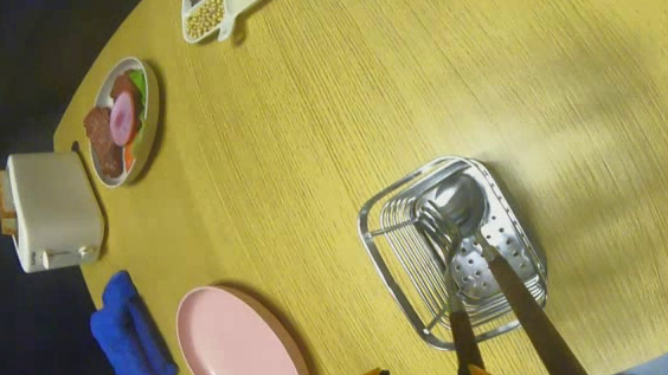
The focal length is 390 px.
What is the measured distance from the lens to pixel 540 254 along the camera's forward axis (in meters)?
0.24

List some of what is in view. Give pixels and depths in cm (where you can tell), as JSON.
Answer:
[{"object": "table", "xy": [602, 78], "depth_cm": 22.3}, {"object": "pink plate", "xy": [242, 356], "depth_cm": 40.0}, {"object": "wire cutlery holder", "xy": [522, 258]}]

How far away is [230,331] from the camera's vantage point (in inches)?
16.01

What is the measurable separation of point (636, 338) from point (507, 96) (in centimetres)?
23.4

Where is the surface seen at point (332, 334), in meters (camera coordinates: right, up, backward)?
(-0.007, -0.154, -0.337)

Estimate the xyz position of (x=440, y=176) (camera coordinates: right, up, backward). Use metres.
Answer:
(0.069, 0.009, -0.247)

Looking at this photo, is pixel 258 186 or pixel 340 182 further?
pixel 258 186

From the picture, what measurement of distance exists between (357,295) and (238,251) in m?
0.15

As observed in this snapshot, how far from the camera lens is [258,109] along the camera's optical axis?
39.3 cm

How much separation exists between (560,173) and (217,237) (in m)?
0.35

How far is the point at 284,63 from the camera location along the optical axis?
0.38 meters

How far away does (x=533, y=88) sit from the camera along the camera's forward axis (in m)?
0.25

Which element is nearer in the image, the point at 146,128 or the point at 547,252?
the point at 547,252

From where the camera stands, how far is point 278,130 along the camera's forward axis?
37.6 centimetres

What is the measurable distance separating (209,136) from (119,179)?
21.4 centimetres

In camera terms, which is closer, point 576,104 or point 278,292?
point 576,104

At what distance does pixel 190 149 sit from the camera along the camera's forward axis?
453mm

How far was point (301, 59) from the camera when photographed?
0.37 metres
